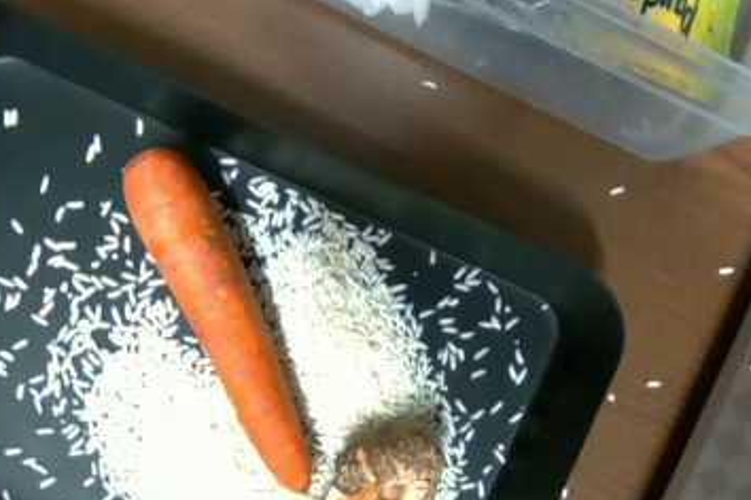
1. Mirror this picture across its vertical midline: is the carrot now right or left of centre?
Right.
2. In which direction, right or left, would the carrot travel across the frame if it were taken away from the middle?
Left.
